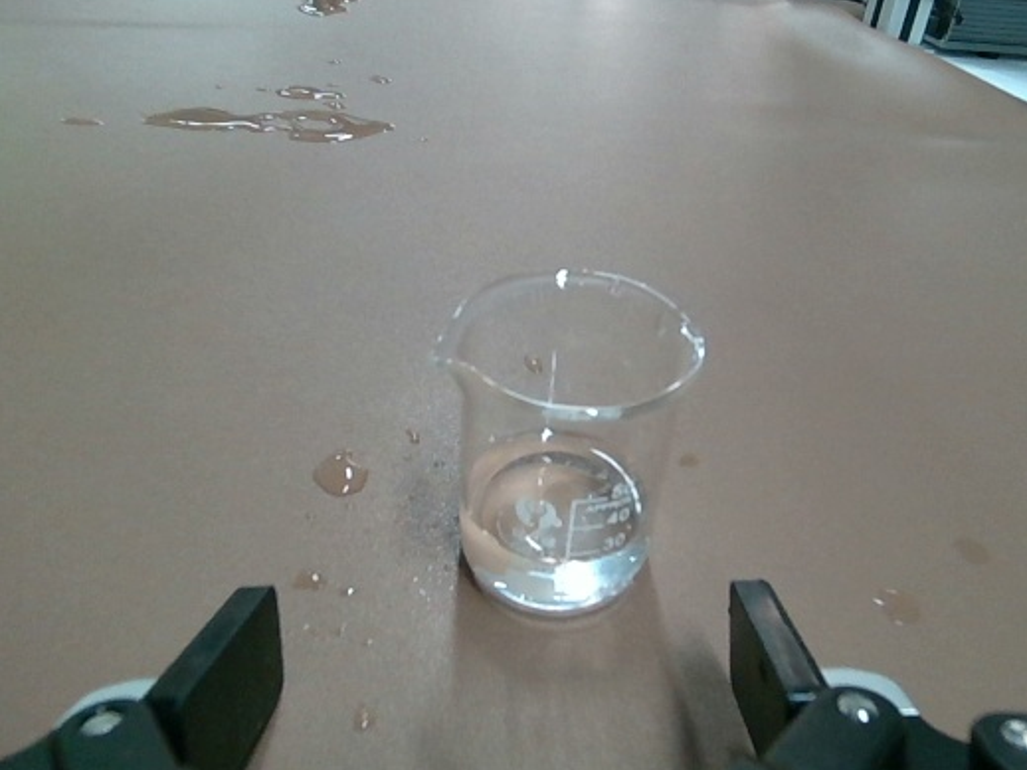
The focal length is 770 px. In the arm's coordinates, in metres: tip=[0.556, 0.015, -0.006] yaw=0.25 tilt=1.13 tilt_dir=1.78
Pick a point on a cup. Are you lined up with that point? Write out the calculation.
Cup: pixel (574, 365)
Spot straight below the gripper: (506, 613)
Error right in the image ≈ 0.017 m
Error up in the image ≈ 0.082 m
Image right, in the arm's axes = (cos(yaw), sin(yaw)) = (cos(0.25), sin(0.25)) = (0.969, 0.247)
Image up, in the arm's axes = (-sin(yaw), cos(yaw)) = (-0.247, 0.969)
Move = error right × image right + error up × image up = 0.017 × (0.969, 0.247) + 0.082 × (-0.247, 0.969) = (-0.004, 0.084) m
New position = tip + move = (0.556, 0.015) + (-0.004, 0.084) = (0.552, 0.099) m
Distance to move = √((-0.004)² + 0.084²) = 0.084 m
Lined up (within 0.02 m)? 0.084 ≥ 0.02, so no
